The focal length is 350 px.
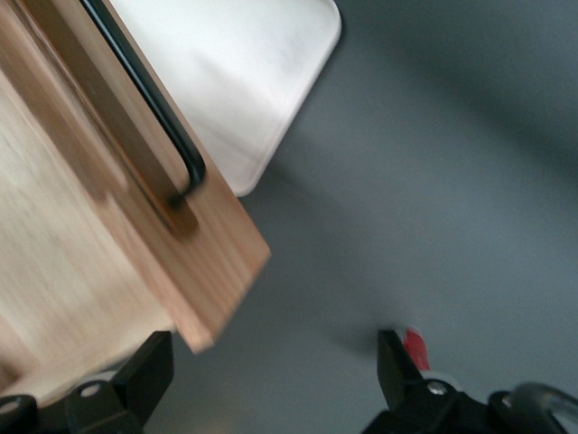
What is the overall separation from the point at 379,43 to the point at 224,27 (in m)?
0.19

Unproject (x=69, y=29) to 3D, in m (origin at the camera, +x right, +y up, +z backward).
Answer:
(-0.104, 0.087, -0.160)

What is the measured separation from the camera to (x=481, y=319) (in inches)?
18.72

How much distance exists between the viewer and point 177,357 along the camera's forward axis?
0.59 meters

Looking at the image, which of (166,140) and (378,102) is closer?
(166,140)

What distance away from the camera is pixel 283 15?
1.343 feet

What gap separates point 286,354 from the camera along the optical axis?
549 millimetres

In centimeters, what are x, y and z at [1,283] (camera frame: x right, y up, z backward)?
(-24.3, -5.5, -28.7)

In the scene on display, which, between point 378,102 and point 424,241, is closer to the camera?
point 378,102

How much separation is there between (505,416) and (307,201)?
0.39 metres

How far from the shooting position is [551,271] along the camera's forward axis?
1.448 ft

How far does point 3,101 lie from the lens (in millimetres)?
226

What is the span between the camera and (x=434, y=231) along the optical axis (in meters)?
0.45

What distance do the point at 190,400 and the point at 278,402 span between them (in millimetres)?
163

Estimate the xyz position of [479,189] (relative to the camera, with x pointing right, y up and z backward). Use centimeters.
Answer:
(23.0, 3.5, -42.8)

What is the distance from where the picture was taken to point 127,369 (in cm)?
11.2

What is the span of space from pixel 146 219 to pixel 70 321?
7.14 inches

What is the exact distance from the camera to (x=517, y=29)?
37.3cm

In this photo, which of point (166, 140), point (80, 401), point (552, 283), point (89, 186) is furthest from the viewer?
point (552, 283)

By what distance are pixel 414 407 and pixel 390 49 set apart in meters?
0.40

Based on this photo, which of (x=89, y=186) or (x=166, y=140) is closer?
(x=89, y=186)

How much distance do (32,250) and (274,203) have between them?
280mm

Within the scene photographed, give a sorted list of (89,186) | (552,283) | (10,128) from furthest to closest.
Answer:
(552,283) → (10,128) → (89,186)
